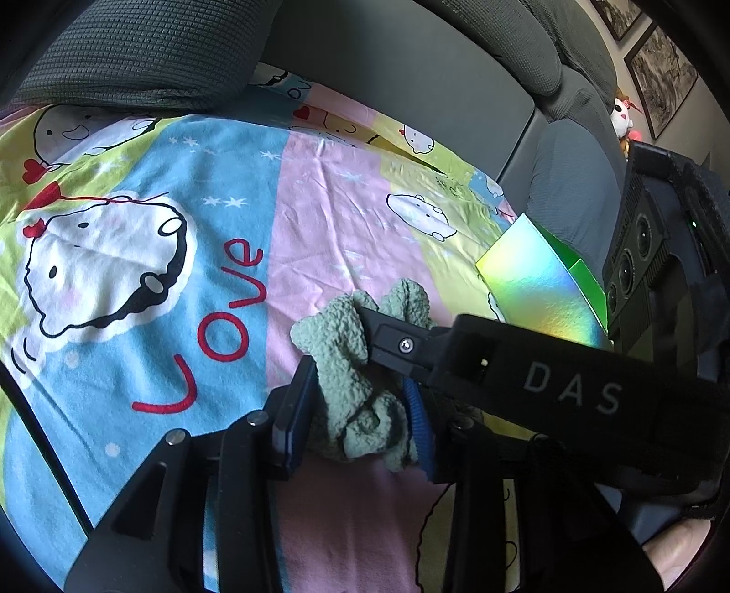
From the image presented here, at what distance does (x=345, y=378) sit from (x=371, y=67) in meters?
0.506

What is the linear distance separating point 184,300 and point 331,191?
162mm

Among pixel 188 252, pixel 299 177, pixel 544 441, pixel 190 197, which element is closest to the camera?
pixel 544 441

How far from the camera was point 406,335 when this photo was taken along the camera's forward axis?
9.5cm

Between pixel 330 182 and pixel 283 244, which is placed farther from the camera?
pixel 330 182

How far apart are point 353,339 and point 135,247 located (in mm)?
116

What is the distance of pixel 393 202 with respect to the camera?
10.52 inches

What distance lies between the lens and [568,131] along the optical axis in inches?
17.08

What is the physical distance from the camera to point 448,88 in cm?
41.6

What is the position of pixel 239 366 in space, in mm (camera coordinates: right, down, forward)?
(-50, 27, 101)

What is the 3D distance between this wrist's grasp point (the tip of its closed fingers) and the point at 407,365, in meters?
0.043

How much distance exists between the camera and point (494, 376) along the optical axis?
1.89 inches

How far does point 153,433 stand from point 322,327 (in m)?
0.075

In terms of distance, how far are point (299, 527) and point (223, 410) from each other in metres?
0.051

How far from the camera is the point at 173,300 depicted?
0.100 metres

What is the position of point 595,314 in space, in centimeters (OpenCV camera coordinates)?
(16.4, 1.2, 14.9)

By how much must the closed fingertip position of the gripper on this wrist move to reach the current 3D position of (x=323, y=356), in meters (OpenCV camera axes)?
(-0.015, -0.014, -0.033)

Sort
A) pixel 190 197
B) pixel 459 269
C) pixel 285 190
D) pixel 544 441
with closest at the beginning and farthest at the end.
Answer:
pixel 544 441 < pixel 190 197 < pixel 285 190 < pixel 459 269

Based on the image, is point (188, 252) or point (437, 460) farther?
point (188, 252)

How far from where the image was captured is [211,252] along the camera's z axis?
0.125m

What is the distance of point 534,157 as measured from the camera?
0.537 m

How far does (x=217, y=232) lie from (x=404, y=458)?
0.144 m

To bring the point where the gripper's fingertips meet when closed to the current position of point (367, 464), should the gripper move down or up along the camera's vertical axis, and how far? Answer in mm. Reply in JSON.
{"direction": "down", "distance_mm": 33}

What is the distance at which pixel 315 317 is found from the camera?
0.345 ft

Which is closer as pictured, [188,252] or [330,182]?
[188,252]

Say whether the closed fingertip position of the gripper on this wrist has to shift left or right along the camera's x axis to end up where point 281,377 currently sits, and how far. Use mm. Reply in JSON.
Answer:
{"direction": "left", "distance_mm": 34}

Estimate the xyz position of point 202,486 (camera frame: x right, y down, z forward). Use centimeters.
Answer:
(-4.7, 5.5, 5.7)
